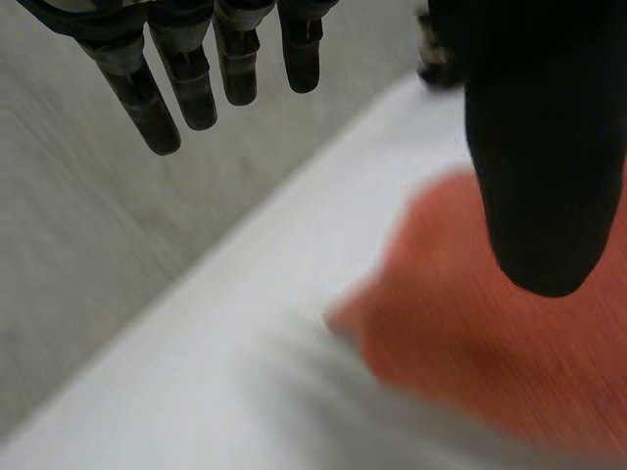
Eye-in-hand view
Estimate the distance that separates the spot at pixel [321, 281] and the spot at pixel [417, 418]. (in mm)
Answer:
180
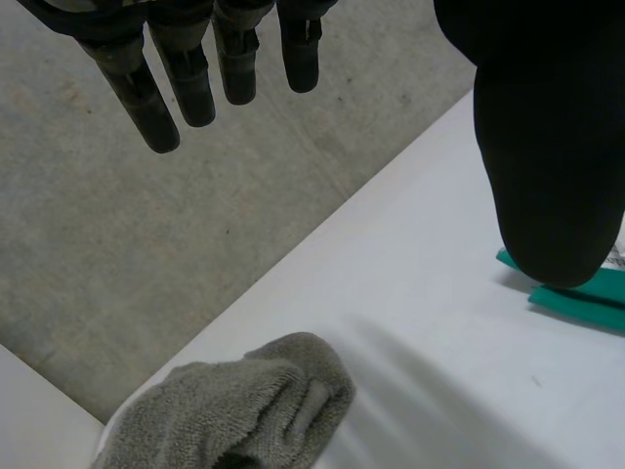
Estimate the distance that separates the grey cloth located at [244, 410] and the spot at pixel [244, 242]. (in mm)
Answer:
447
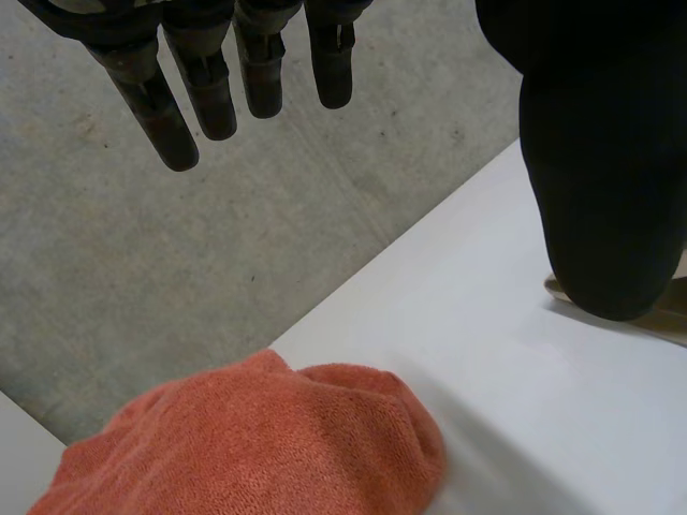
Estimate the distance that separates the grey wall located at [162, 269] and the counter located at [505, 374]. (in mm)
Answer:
503
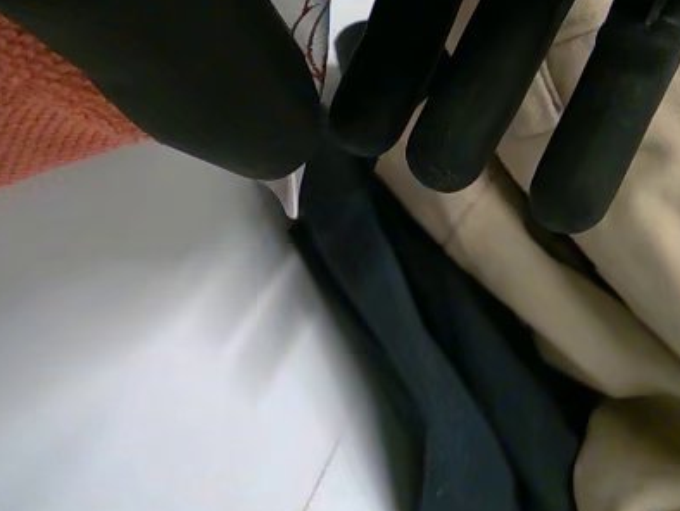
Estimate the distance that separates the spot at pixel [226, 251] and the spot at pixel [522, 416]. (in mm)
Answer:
104
